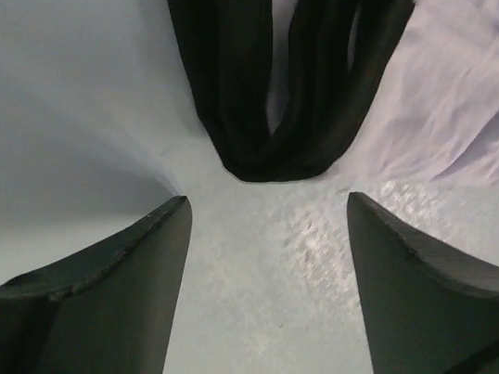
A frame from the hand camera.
How far forward along the approach axis does the white fabric near (469, 127) sit relative to the gripper's fingertips in centimetres? Return JSON. Answer: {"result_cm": 4.2}
Can you see if the white fabric near (469, 127) is left of the fingertips? Return JSON. Answer: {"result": false}
